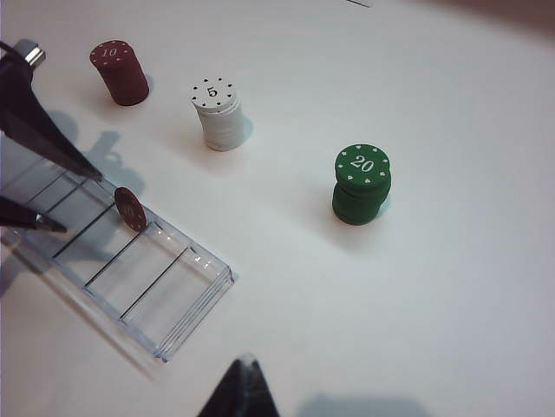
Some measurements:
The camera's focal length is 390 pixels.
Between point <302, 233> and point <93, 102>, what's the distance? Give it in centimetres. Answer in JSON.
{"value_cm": 27.5}
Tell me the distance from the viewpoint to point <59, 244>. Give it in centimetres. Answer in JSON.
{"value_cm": 32.8}
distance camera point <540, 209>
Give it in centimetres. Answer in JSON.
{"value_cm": 31.6}
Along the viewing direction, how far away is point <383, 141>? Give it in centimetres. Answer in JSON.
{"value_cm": 36.5}
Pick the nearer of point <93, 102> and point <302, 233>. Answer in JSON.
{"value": "point <302, 233>"}
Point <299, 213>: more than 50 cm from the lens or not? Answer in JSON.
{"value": false}
